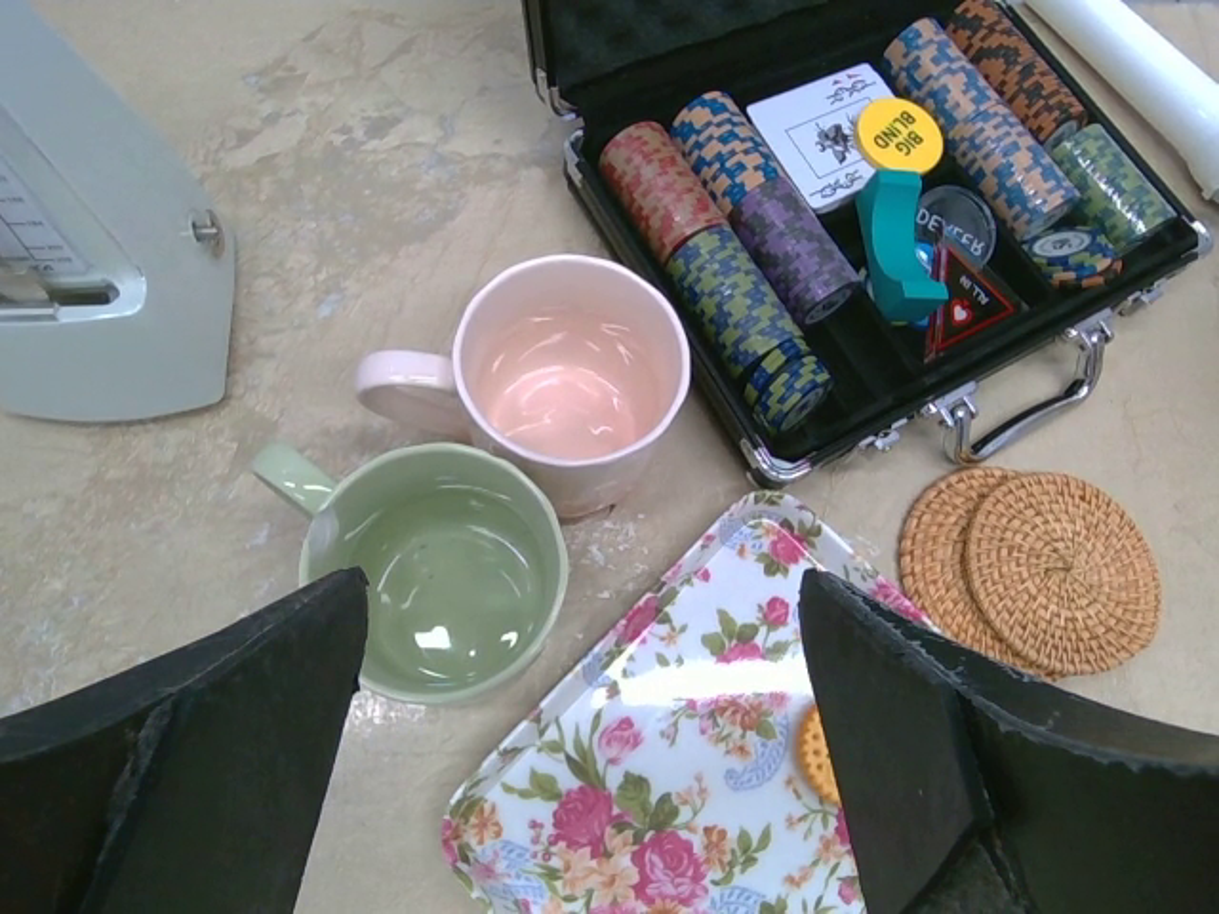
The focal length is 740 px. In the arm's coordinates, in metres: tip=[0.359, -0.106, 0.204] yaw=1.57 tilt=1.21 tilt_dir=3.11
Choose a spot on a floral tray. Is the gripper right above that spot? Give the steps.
Floral tray: pixel (650, 791)
Where the gripper would land: (555, 672)
Gap right in the image ~ 0.041 m
Gap up in the image ~ -0.048 m
Image right, in the arm's axes = (cos(yaw), sin(yaw)) = (cos(1.57), sin(1.57)) = (0.001, 1.000)
Image up, in the arm's axes = (-sin(yaw), cos(yaw)) = (-1.000, 0.001)
Move = gap right * image right + gap up * image up = 0.041 * (0.001, 1.000) + (-0.048) * (-1.000, 0.001) = (0.048, 0.041) m
New position = tip + move = (0.359, -0.106) + (0.048, 0.041) = (0.407, -0.065) m
Distance to move = sqrt(0.048**2 + 0.041**2) = 0.063 m
Lined up (within 0.02 m)? 0.063 >= 0.02, so no
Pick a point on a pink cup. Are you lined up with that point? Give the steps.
Pink cup: pixel (564, 379)
Where the gripper would land: (555, 672)
Gap right in the image ~ 0.000 m
Gap up in the image ~ 0.135 m
Image right, in the arm's axes = (cos(yaw), sin(yaw)) = (cos(1.57), sin(1.57)) = (0.001, 1.000)
Image up, in the arm's axes = (-sin(yaw), cos(yaw)) = (-1.000, 0.001)
Move = gap right * image right + gap up * image up = 0.000 * (0.001, 1.000) + 0.135 * (-1.000, 0.001) = (-0.135, 0.000) m
New position = tip + move = (0.359, -0.106) + (-0.135, 0.000) = (0.224, -0.106) m
Distance to move = sqrt((-0.135)**2 + 0.000**2) = 0.135 m
Lined up (within 0.02 m)? 0.135 >= 0.02, so no
